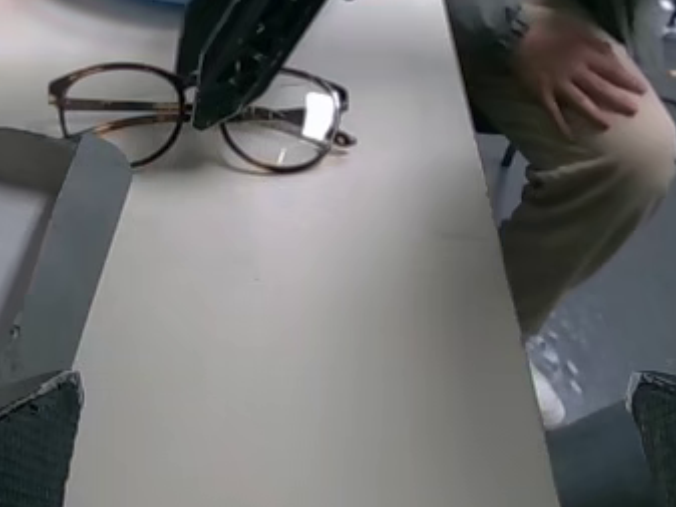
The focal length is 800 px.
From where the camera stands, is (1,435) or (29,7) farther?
(29,7)

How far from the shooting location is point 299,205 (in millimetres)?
321

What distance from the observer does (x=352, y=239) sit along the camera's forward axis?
30.9 cm

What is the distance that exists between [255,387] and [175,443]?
3.2cm

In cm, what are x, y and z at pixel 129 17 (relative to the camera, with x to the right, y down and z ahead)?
(-11.4, -12.8, 43.5)

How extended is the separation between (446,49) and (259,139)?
0.468 ft

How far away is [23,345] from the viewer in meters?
0.213

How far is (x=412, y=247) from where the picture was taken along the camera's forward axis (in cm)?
30.9

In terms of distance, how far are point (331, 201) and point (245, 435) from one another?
0.407ft

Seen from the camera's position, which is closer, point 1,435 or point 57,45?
point 1,435

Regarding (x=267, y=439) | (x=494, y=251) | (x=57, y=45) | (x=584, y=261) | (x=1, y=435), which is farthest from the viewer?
(x=584, y=261)

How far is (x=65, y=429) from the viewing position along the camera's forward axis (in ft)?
0.298

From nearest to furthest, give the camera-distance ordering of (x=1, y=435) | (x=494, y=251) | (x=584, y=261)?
(x=1, y=435) → (x=494, y=251) → (x=584, y=261)

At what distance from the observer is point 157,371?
0.245m

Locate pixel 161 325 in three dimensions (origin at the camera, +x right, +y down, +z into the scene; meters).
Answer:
(-0.059, 0.024, 0.261)

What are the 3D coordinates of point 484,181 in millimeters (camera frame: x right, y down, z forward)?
(62, -30, 350)

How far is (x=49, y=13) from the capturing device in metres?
0.430

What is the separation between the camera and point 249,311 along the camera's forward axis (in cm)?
27.1

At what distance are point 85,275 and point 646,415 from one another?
202mm

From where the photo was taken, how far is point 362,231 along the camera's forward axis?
0.313 m

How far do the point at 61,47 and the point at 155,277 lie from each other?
18.3cm

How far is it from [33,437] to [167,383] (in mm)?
163
